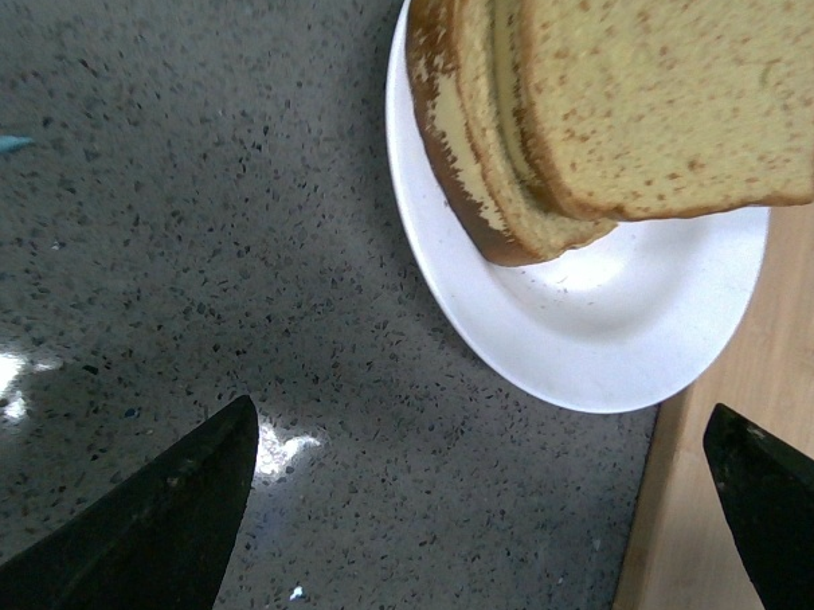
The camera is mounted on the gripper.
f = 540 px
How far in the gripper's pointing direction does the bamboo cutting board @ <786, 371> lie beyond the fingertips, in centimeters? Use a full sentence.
Projected onto the approach axis, the distance from the fingertips to the bamboo cutting board @ <786, 371> comes to 16.2 cm.
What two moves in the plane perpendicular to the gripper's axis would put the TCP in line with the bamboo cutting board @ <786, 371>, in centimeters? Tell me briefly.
Move the gripper 18.8 cm right and 10.0 cm down.
